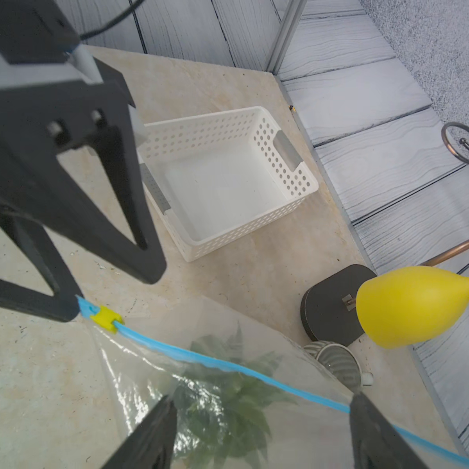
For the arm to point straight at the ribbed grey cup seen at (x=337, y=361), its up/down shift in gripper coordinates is 221 mm down.
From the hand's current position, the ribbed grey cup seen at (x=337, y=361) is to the right.
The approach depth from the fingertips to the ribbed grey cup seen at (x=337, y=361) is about 213 mm.
